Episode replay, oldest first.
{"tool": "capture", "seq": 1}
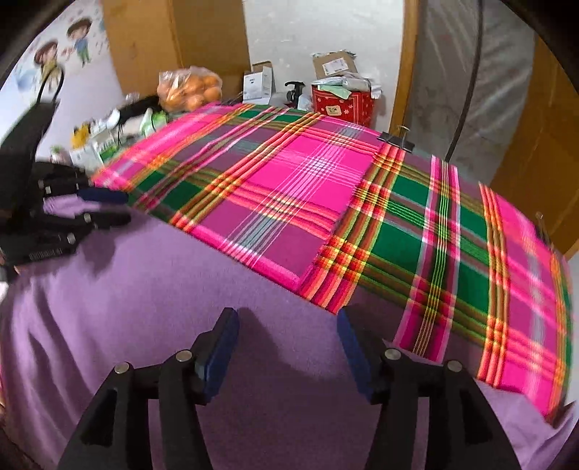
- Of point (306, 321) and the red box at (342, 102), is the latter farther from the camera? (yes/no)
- yes
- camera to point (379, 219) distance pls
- Point (379, 219) has a depth from the camera of 17.3 cm.
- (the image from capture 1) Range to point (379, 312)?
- The depth of point (379, 312) is 13.0 cm.
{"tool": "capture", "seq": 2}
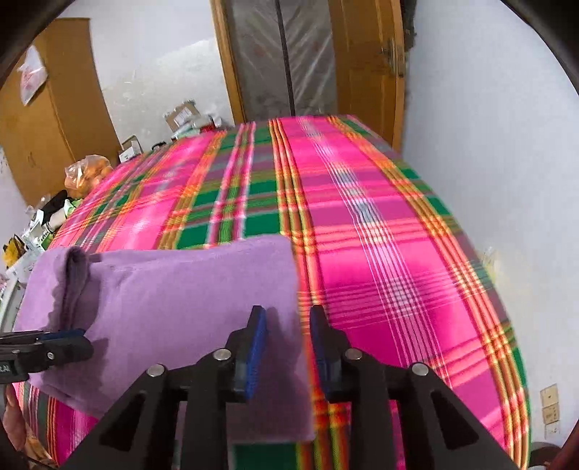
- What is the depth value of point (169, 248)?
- Measured from the camera, point (169, 248) is 19.8 cm away.
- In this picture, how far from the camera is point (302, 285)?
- The distance from the camera to point (302, 285) comes out to 15.3 cm.
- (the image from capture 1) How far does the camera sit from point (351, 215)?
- The distance from the camera to point (351, 215) is 17.6 cm.
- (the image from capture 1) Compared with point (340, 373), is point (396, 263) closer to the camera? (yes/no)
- no
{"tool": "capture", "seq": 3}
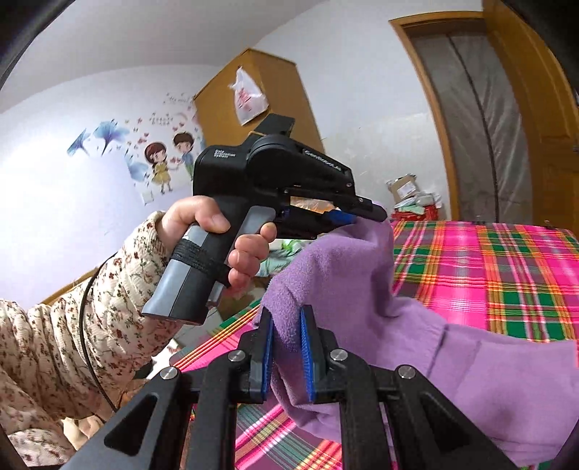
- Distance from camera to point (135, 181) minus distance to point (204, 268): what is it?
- Along the optical axis, point (135, 181) is offset behind point (204, 268) by 126.4 cm.
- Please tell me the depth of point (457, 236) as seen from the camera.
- The image puts point (457, 236) at a depth of 45.3 cm.
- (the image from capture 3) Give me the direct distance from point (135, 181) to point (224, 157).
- Taking depth into account, point (135, 181) and point (224, 157) are 177.6 cm apart.
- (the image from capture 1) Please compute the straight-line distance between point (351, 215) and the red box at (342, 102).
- From point (351, 215) to the red box at (342, 102) it is 97.6 cm.
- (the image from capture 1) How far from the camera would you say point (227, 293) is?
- Judging by eye, point (227, 293) is 13.5 cm from the camera.
